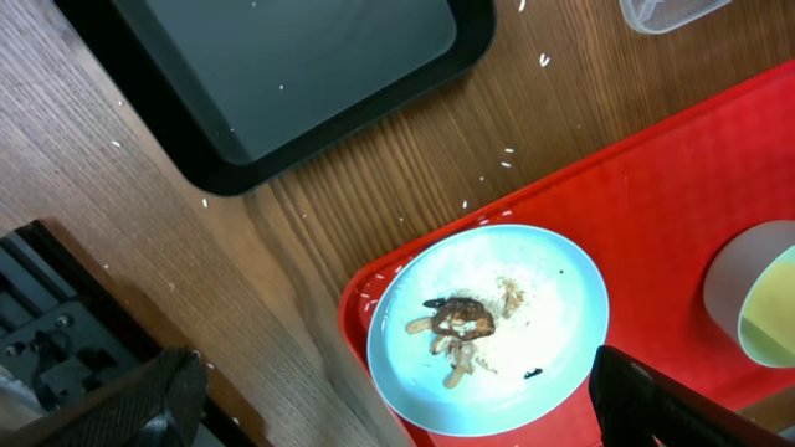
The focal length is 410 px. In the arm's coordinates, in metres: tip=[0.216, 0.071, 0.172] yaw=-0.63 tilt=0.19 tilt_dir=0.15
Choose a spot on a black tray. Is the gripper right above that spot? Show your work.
Black tray: pixel (225, 175)
Spot straight below the gripper: (360, 186)
Error right in the image ≈ -0.082 m
Error up in the image ≈ 0.014 m
Image right, in the arm's axes = (cos(yaw), sin(yaw)) = (cos(-0.63), sin(-0.63)) = (0.808, -0.589)
Image up, in the arm's axes = (-sin(yaw), cos(yaw)) = (0.589, 0.808)
Move = error right * image right + error up * image up = -0.082 * (0.808, -0.589) + 0.014 * (0.589, 0.808) = (-0.058, 0.060) m
Goal = tip + move = (0.216, 0.071) + (-0.058, 0.060) = (0.158, 0.131) m
Length of the move = sqrt((-0.058)^2 + 0.060^2) = 0.083 m
Lined up (within 0.02 m)? 0.083 >= 0.02, so no
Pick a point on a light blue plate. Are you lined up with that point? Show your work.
Light blue plate: pixel (478, 409)
Spot straight below the gripper: (360, 186)
Error right in the image ≈ 0.093 m
Error up in the image ≈ -0.189 m
Image right, in the arm's axes = (cos(yaw), sin(yaw)) = (cos(-0.63), sin(-0.63)) = (0.808, -0.589)
Image up, in the arm's axes = (-sin(yaw), cos(yaw)) = (0.589, 0.808)
Move = error right * image right + error up * image up = 0.093 * (0.808, -0.589) + (-0.189) * (0.589, 0.808) = (-0.036, -0.207) m
Goal = tip + move = (0.216, 0.071) + (-0.036, -0.207) = (0.180, -0.136) m
Length of the move = sqrt((-0.036)^2 + (-0.207)^2) = 0.210 m
Lined up (within 0.02 m)? 0.210 >= 0.02, so no
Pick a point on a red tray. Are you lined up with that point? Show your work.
Red tray: pixel (652, 203)
Spot straight below the gripper: (360, 186)
Error right in the image ≈ 0.220 m
Error up in the image ≈ -0.017 m
Image right, in the arm's axes = (cos(yaw), sin(yaw)) = (cos(-0.63), sin(-0.63)) = (0.808, -0.589)
Image up, in the arm's axes = (-sin(yaw), cos(yaw)) = (0.589, 0.808)
Move = error right * image right + error up * image up = 0.220 * (0.808, -0.589) + (-0.017) * (0.589, 0.808) = (0.168, -0.143) m
Goal = tip + move = (0.216, 0.071) + (0.168, -0.143) = (0.384, -0.072) m
Length of the move = sqrt(0.168^2 + (-0.143)^2) = 0.221 m
Lined up (within 0.02 m)? 0.221 >= 0.02, so no
